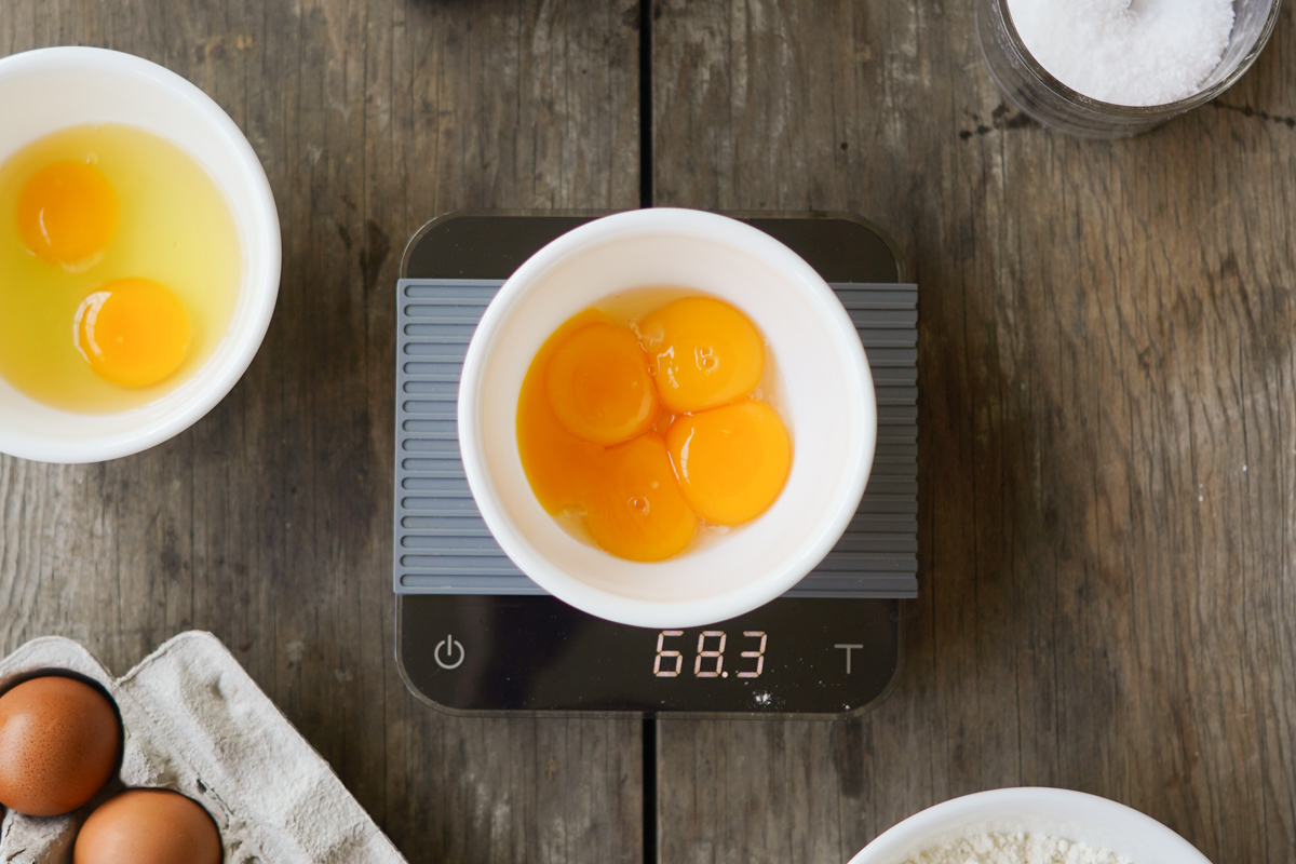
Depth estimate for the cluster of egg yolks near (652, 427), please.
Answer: 15.3 inches
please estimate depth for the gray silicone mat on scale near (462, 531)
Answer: 15.8 inches
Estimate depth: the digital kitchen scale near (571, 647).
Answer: 16.1 inches
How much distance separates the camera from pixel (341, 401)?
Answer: 16.8 inches
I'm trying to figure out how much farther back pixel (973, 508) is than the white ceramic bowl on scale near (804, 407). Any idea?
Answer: 2.4 inches
